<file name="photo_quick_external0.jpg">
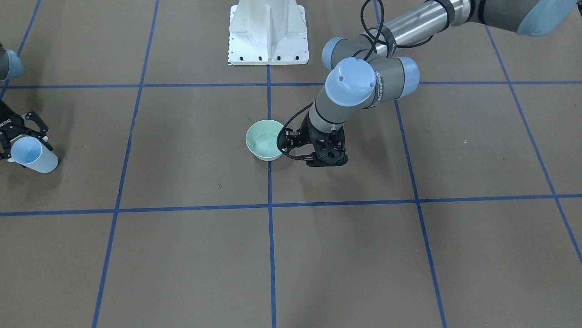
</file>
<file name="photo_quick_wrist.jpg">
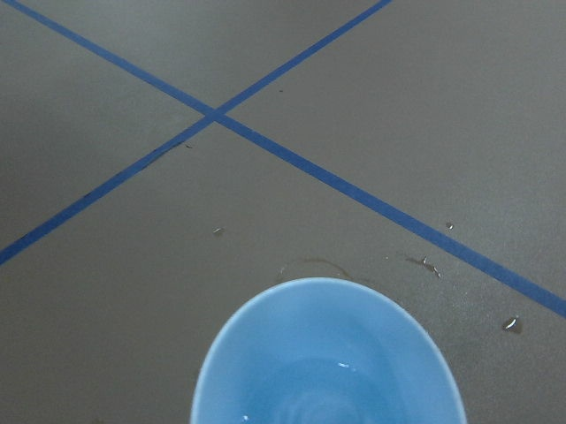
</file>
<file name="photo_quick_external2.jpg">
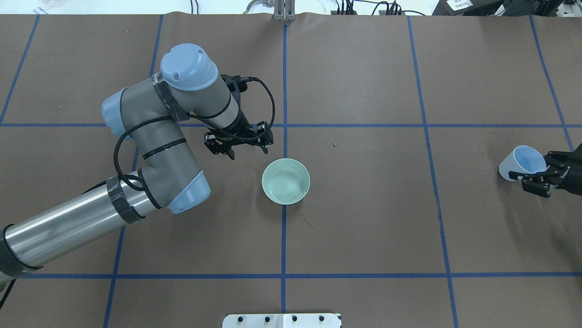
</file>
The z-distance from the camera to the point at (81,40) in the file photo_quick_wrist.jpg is 0.403 m.
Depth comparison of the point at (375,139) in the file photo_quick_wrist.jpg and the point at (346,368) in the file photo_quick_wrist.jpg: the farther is the point at (375,139) in the file photo_quick_wrist.jpg.
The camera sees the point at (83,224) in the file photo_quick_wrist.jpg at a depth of 0.255 m.
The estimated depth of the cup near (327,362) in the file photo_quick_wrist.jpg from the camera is 0.180 m.
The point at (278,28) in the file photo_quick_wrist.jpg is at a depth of 0.402 m.
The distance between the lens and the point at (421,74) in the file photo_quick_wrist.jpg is 0.345 m.
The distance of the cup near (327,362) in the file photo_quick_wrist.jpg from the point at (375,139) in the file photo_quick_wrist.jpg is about 0.173 m.
